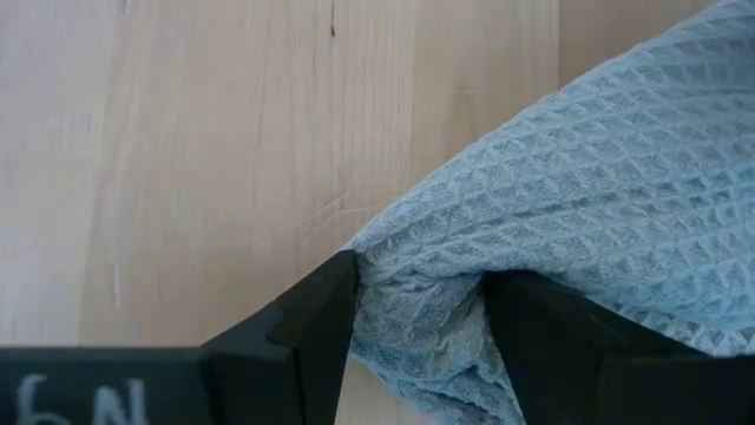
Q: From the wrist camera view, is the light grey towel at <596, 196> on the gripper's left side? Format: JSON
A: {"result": false}
